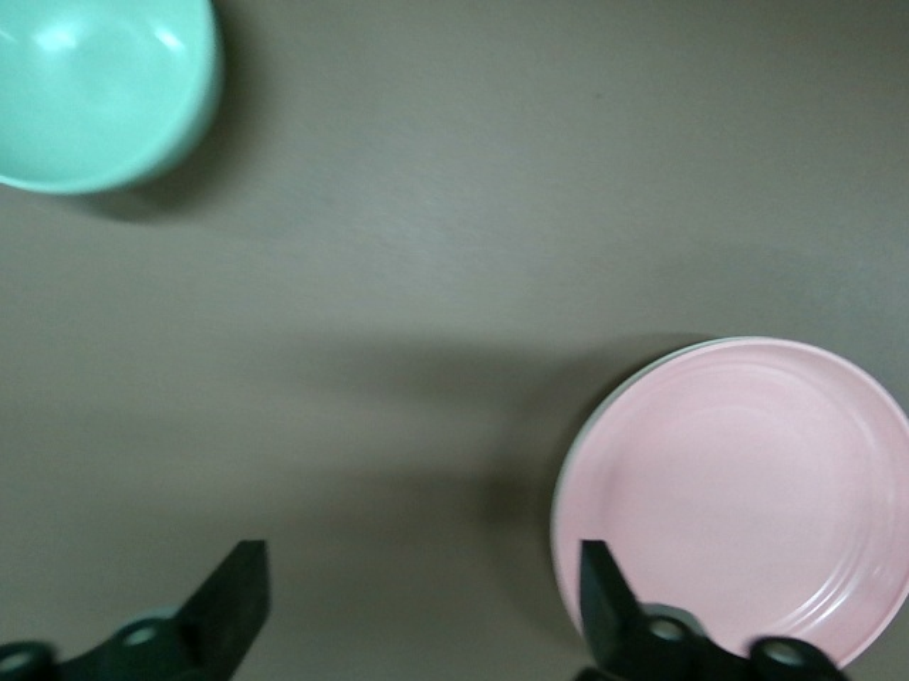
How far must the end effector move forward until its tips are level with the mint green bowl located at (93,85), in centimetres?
12.0

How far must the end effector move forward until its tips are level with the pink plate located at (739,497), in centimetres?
13.8

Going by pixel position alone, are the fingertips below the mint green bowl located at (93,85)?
yes

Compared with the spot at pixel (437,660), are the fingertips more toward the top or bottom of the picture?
top

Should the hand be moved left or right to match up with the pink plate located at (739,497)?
right

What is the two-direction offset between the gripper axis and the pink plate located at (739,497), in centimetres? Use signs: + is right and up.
(16.6, -3.4)

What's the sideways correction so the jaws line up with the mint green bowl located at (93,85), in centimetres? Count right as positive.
-17.0

